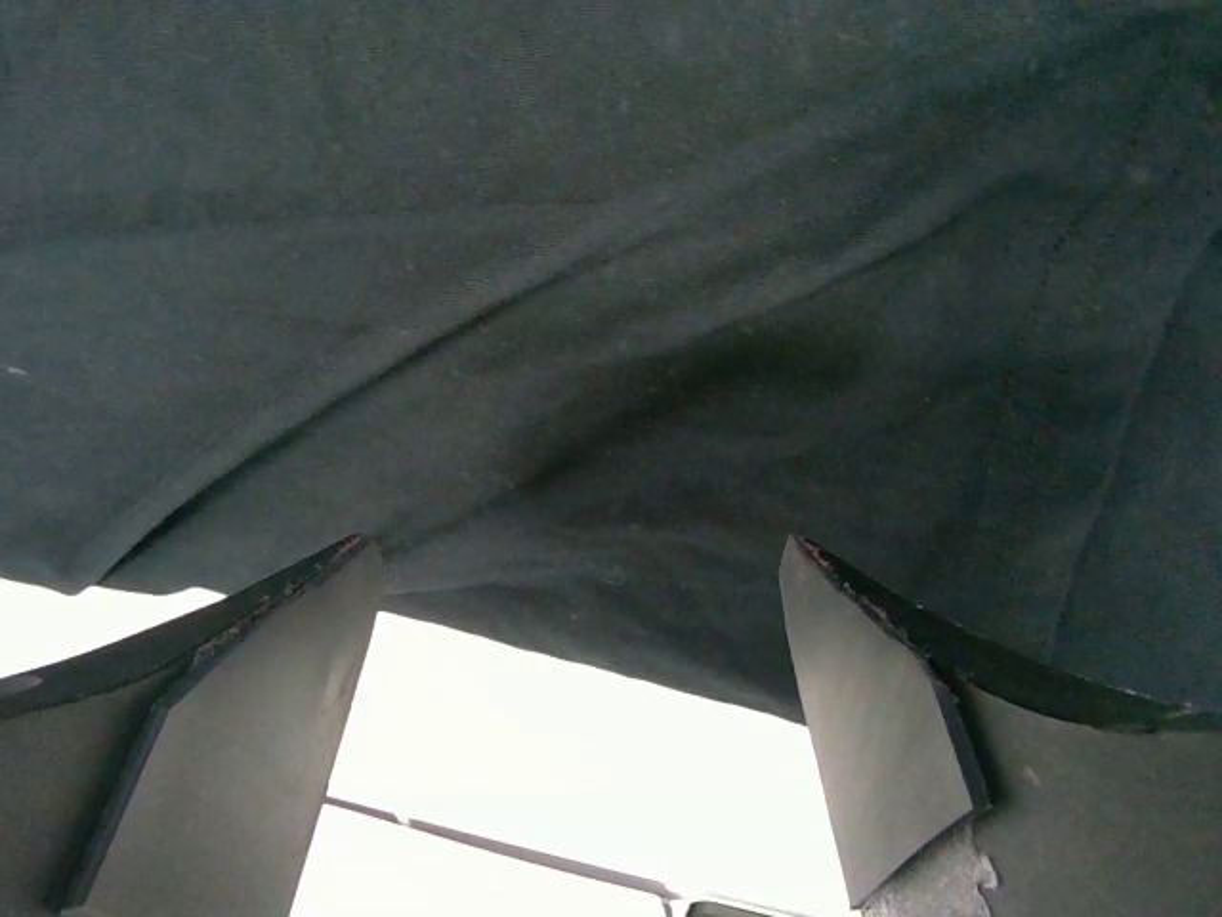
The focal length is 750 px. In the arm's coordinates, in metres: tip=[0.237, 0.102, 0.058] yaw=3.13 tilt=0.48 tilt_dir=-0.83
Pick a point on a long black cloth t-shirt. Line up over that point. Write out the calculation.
Long black cloth t-shirt: at (575, 300)
Spot straight below the gripper: (647, 451)
Gap right in the picture ≈ -0.018 m
Gap up in the picture ≈ 0.037 m
Picture right, in the arm's axes = (cos(yaw), sin(yaw)) = (cos(3.13), sin(3.13)) = (-1.000, 0.012)
Picture up, in the arm's axes = (-sin(yaw), cos(yaw)) = (-0.012, -1.000)
Move = gap right × picture right + gap up × picture up = -0.018 × (-1.000, 0.012) + 0.037 × (-0.012, -1.000) = (0.018, -0.037) m
New position = tip + move = (0.237, 0.102) + (0.018, -0.037) = (0.255, 0.065) m
Length of the move = √(0.018² + (-0.037)²) = 0.041 m
Already lined up (within 0.02 m)? 0.041 ≥ 0.02, so no
